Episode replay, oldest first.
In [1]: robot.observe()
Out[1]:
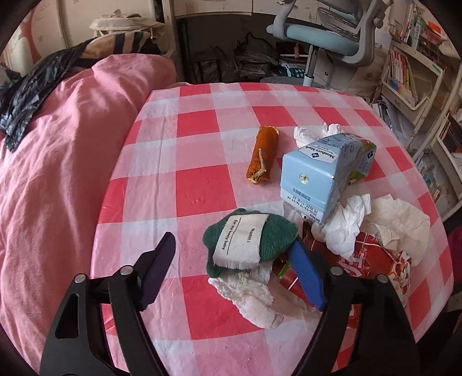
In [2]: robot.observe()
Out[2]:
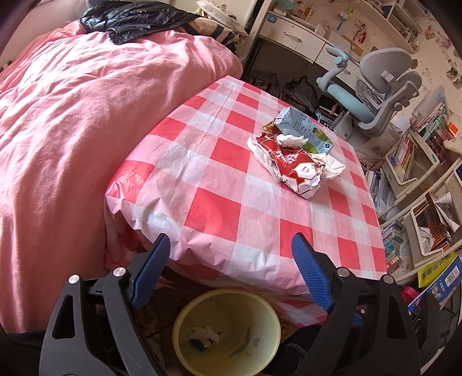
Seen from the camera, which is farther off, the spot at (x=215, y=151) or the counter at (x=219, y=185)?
the spot at (x=215, y=151)

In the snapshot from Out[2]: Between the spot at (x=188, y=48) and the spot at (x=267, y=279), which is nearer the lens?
the spot at (x=267, y=279)

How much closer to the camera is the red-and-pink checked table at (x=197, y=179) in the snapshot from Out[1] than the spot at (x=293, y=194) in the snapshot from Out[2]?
8.1 centimetres

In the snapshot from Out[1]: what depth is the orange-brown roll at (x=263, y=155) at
17.7 centimetres

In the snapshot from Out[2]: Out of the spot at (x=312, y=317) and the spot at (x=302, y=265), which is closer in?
the spot at (x=302, y=265)

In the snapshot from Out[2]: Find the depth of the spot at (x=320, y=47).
77.0 centimetres

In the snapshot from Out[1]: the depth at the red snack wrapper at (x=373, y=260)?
9.9 centimetres

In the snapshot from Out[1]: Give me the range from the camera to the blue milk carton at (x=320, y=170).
10.2 centimetres

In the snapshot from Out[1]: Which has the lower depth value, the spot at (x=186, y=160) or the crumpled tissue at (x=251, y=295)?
the crumpled tissue at (x=251, y=295)

